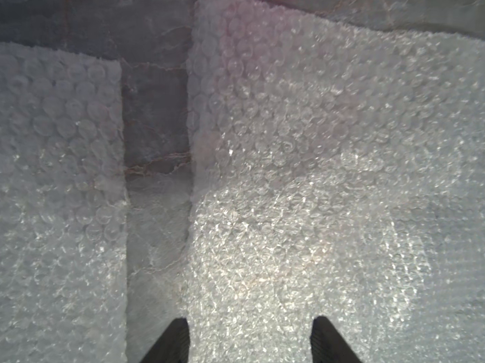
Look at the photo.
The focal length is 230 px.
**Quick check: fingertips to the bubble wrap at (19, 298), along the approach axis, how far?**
The bubble wrap at (19, 298): 4.1 centimeters.

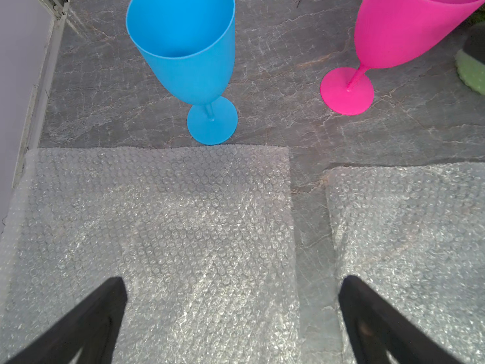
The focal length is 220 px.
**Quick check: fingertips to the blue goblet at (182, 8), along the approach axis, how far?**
The blue goblet at (182, 8): 18.1 centimeters.

